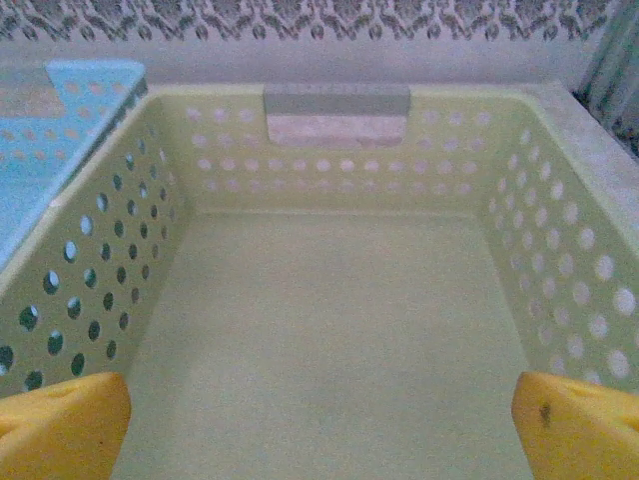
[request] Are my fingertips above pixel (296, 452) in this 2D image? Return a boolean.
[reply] true
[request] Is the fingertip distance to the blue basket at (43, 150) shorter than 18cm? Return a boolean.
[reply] false
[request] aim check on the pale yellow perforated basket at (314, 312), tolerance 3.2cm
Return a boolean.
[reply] false
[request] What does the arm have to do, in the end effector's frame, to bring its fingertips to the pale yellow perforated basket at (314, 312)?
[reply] left: 0.3cm, down: 5.1cm, forward: 10.3cm
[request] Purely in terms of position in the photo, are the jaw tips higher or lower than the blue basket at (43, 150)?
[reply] lower
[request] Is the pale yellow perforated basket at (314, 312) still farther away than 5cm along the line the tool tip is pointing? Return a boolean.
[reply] true
